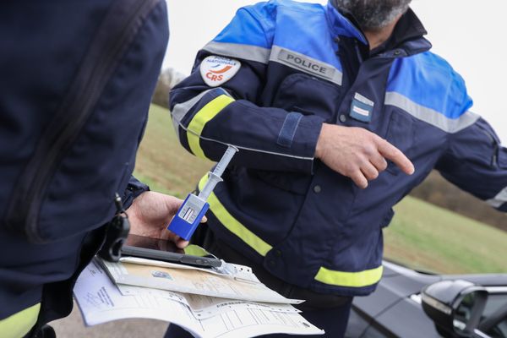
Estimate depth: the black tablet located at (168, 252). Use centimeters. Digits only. 98.8
